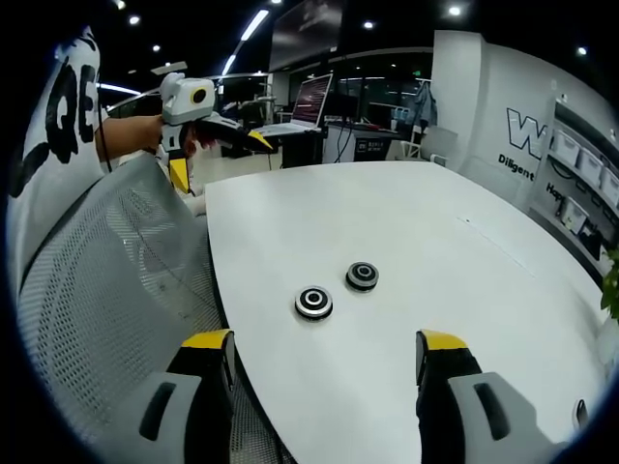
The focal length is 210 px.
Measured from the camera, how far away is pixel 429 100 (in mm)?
1637

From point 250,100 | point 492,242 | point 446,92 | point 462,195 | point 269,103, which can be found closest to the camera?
point 492,242

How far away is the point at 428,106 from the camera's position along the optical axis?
167.7cm

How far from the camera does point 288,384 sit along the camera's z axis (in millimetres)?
156

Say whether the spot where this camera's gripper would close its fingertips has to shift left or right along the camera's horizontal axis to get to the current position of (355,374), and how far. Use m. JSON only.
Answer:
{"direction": "right", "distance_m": 0.033}

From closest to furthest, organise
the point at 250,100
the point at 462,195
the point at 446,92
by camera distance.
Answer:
1. the point at 462,195
2. the point at 446,92
3. the point at 250,100

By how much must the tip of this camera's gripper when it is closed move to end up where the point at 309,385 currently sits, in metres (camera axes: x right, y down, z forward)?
(-0.012, 0.079, 0.032)

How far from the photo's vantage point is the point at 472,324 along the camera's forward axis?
0.677ft

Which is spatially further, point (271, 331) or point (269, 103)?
point (269, 103)

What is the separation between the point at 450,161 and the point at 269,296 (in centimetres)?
237.1

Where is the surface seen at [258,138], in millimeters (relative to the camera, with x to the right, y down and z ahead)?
(-91, -150, 278)

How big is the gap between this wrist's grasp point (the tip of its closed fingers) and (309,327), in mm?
96

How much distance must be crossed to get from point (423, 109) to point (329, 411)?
2.521 meters

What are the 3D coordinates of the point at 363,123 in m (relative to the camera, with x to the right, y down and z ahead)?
(0.585, -1.498, 2.349)

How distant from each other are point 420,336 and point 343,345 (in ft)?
0.404

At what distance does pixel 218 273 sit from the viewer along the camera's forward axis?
0.266 m

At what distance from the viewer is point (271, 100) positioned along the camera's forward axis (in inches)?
122.33

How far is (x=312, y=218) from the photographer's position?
15.64 inches

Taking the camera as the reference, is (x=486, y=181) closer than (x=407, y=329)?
No

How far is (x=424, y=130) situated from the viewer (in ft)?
6.251

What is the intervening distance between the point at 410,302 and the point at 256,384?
21.2cm

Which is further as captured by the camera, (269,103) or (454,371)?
(269,103)

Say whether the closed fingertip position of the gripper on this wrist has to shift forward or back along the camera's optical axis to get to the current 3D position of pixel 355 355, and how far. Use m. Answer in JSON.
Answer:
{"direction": "forward", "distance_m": 0.060}

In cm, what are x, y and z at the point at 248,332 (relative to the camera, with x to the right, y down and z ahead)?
(-7.8, 10.5, 20.0)

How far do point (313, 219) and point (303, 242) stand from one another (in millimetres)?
72

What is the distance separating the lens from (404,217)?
431mm

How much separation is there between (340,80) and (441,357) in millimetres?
4823
